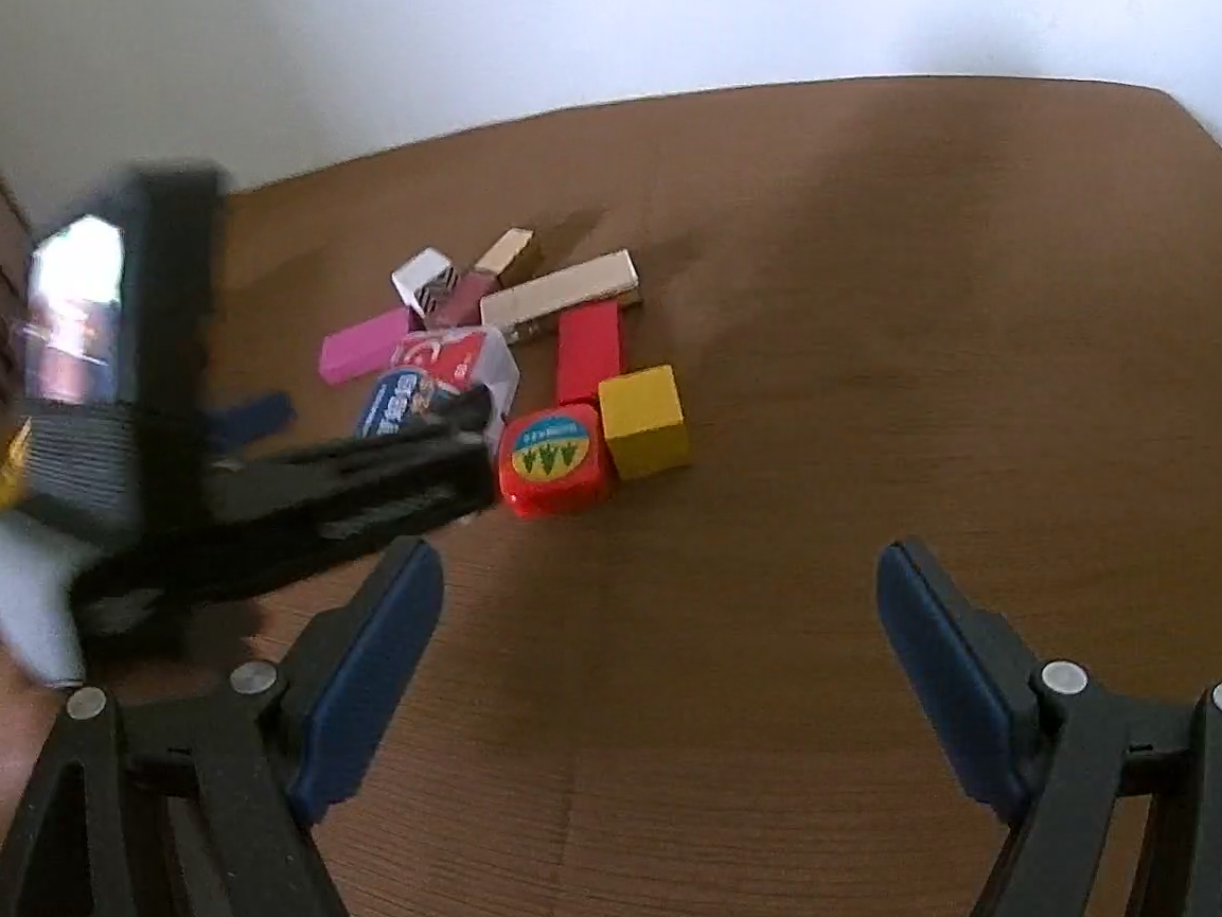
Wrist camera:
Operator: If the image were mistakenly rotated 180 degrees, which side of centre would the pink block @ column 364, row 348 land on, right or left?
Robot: Right.
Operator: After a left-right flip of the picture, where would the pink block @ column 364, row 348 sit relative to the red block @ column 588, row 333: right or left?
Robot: Right.
